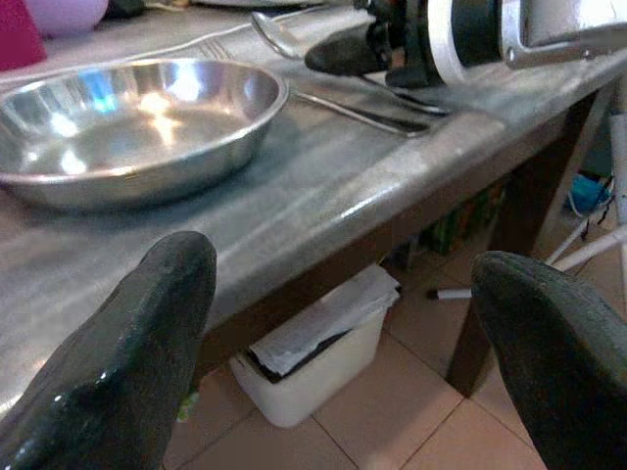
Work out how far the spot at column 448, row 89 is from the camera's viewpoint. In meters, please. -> 0.265 meters from the camera.
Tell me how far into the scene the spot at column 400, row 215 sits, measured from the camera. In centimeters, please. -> It's 20.2 centimeters away.
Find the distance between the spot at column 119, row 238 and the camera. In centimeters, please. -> I'd estimate 15.6 centimeters.
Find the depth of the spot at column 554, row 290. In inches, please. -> The camera is 2.9 inches from the spot at column 554, row 290.
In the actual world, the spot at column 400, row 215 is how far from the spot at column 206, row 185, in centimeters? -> Just about 9.6 centimeters.
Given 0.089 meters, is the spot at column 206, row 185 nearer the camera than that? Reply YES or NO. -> NO
